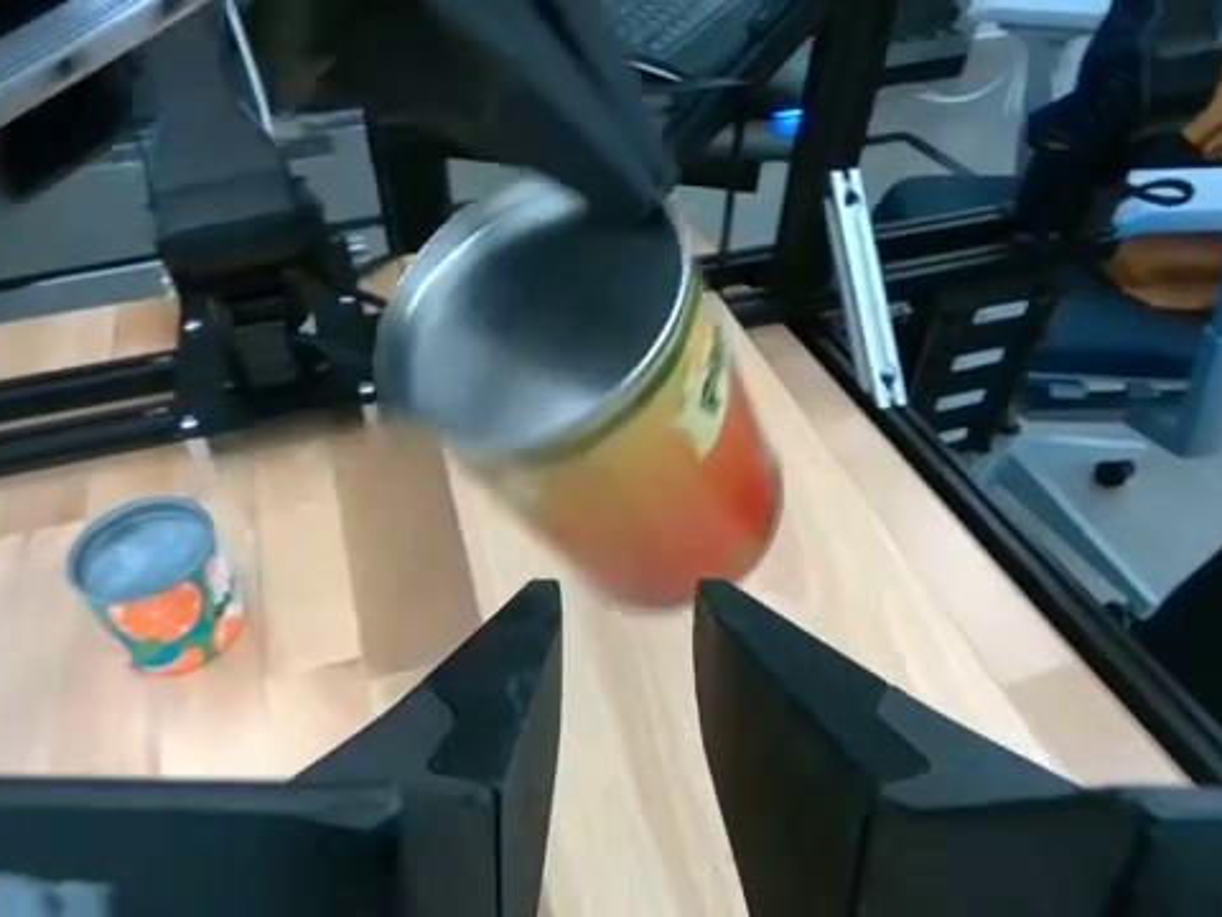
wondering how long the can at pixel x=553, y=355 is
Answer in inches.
Roughly 4 in.
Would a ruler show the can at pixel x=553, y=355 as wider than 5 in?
No.
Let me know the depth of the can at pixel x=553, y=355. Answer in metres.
Roughly 0.16 m.
